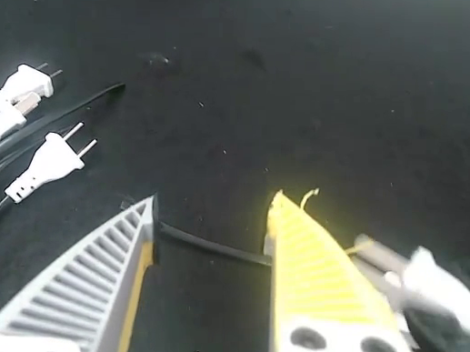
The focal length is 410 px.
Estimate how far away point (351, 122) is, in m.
0.305
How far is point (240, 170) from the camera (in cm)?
25.8
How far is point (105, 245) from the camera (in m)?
0.103
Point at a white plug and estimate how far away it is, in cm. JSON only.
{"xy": [55, 158], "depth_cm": 22.0}
